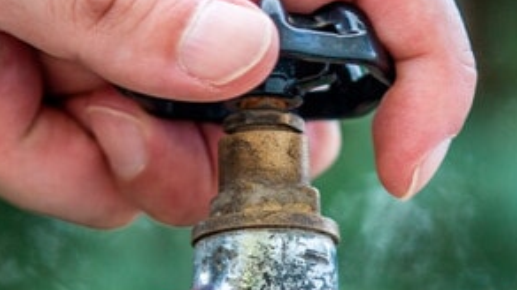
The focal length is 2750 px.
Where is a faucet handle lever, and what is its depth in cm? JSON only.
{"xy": [310, 66], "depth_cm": 54.4}
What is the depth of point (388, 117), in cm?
58.5
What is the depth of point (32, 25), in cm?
56.5
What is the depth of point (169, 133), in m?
0.667
